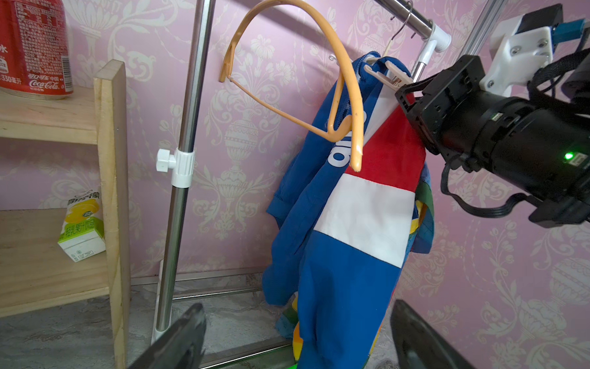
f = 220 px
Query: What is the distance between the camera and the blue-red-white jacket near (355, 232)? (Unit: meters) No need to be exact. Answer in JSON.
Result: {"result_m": 0.29}
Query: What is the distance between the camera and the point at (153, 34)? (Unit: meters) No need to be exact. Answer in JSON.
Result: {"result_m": 0.40}
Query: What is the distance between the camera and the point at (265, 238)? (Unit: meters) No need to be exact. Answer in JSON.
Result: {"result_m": 0.72}
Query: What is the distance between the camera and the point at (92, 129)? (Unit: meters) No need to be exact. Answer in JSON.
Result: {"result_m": 0.23}
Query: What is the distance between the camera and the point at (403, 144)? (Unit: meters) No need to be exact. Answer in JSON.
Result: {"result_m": 0.28}
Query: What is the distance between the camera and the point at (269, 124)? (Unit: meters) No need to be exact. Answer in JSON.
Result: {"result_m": 0.55}
